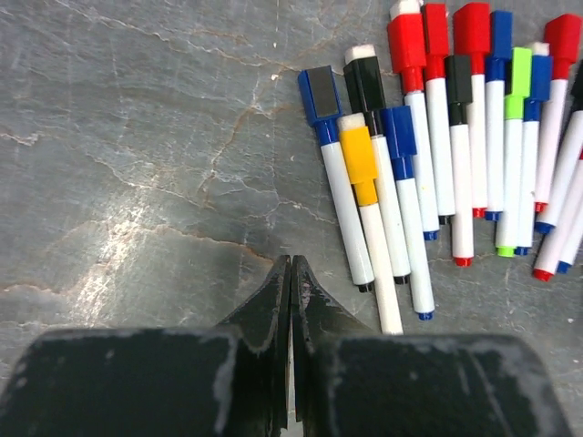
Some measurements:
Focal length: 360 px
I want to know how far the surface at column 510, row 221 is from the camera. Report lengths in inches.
Looks like 7.3 in.

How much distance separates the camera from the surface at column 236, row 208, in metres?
0.158 m, roughly.

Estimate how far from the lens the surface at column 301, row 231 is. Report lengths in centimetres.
Roughly 16.5 cm from the viewpoint.

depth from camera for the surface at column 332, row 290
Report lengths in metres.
The camera is 0.171 m from the surface at column 332, row 290.

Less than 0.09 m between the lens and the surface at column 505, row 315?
no

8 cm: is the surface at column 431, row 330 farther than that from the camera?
yes

